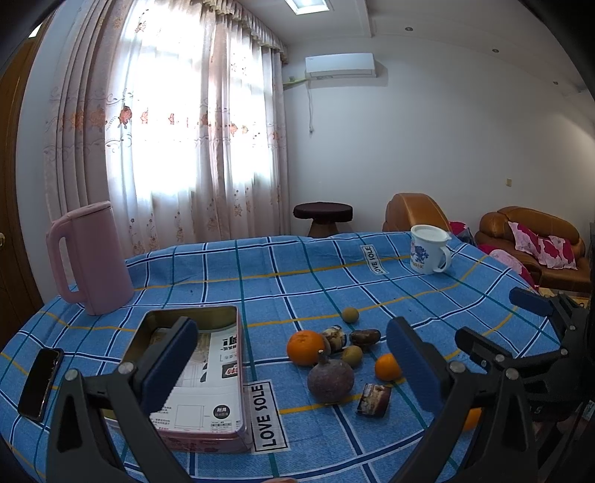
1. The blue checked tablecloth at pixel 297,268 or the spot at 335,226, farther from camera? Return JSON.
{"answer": "spot at 335,226"}
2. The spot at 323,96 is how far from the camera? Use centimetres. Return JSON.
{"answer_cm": 217.2}
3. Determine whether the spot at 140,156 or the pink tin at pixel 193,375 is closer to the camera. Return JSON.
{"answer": "pink tin at pixel 193,375"}
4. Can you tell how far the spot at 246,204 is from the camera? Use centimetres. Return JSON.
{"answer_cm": 194.0}
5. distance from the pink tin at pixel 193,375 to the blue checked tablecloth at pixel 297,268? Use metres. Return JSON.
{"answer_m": 0.322}
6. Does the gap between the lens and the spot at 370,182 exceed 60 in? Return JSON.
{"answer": true}
